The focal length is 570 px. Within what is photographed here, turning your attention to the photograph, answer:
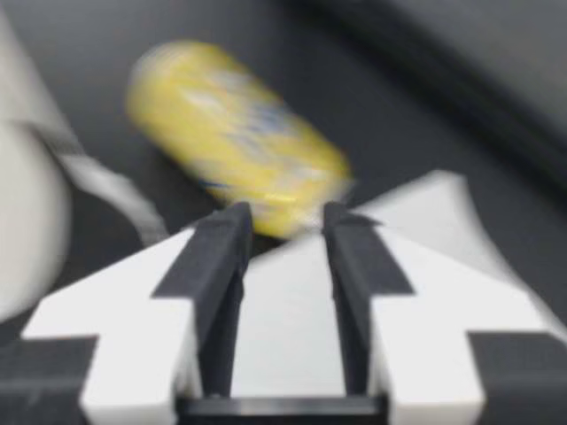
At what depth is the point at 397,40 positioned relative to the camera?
42.7cm

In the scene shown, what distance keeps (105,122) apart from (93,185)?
48mm

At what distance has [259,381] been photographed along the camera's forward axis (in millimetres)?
319

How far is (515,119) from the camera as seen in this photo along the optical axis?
1.356 feet

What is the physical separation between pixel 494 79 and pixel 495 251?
127mm

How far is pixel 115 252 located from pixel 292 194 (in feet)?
0.383

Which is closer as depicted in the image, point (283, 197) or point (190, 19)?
point (283, 197)

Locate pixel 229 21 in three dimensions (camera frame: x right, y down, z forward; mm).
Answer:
(-39, -152, 429)

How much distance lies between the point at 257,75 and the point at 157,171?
106 millimetres

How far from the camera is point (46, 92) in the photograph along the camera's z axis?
382 millimetres

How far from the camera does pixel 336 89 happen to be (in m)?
0.416

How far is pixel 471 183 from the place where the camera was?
1.311ft

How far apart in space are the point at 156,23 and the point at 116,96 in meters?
0.072

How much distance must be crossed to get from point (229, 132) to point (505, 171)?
0.212m

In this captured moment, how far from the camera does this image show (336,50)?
0.431 meters

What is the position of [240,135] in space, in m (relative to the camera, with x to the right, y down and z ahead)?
(-0.023, -0.048, 0.317)

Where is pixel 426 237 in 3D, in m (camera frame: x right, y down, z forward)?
(0.097, 0.011, 0.374)

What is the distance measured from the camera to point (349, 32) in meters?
0.437

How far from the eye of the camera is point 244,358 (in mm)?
324
